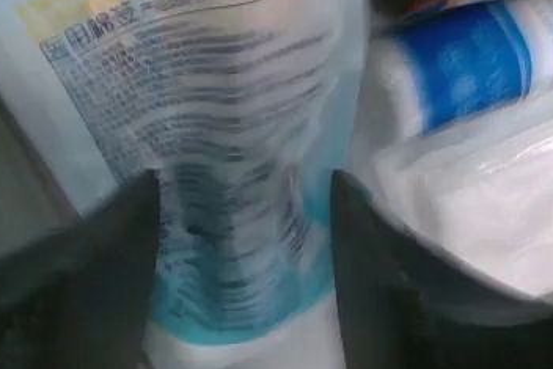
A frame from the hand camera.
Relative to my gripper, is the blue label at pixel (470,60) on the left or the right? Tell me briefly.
Right, no doubt.

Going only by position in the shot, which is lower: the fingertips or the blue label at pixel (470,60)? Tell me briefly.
The fingertips are lower in the shot.

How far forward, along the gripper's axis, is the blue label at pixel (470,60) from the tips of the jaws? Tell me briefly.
Roughly 0.034 m.

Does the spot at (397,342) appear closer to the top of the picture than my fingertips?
No.

